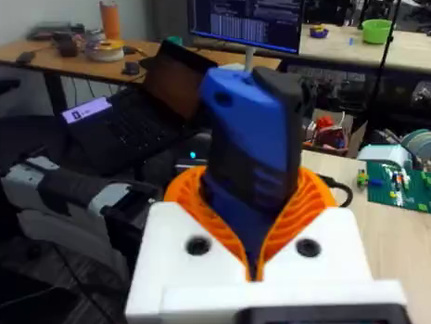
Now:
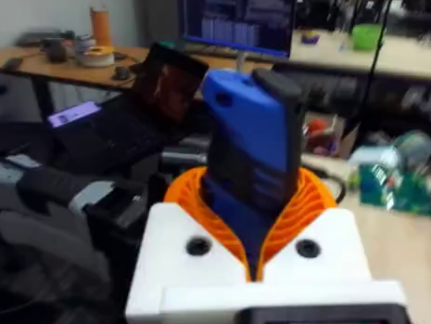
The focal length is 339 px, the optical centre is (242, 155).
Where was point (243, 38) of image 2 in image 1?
[252, 33]
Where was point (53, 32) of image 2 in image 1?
[63, 25]
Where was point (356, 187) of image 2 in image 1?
[363, 184]
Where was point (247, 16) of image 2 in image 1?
[256, 12]
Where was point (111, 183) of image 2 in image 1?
[126, 186]
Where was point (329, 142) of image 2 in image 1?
[337, 139]
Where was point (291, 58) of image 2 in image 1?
[300, 53]
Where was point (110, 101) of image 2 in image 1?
[121, 97]
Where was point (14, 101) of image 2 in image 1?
[27, 94]
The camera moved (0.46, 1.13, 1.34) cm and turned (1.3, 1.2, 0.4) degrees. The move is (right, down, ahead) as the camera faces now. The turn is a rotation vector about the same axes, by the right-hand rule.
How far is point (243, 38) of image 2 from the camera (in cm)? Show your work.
In image 1: (252, 33)
Lens distortion: small
Without the rotation = (252, 33) rotated by (-1.3, -1.2, -0.4) degrees = (244, 42)
Shift in y = 42 − 38 = 4 px, too small to triangulate
Depth ≈ 143.8 cm
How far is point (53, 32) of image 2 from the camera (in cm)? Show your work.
In image 1: (63, 25)
Lens distortion: small
Without the rotation = (63, 25) rotated by (-1.3, -1.2, -0.4) degrees = (54, 34)
Shift in y = 34 − 32 = 2 px, too small to triangulate
Depth ≈ 201.0 cm
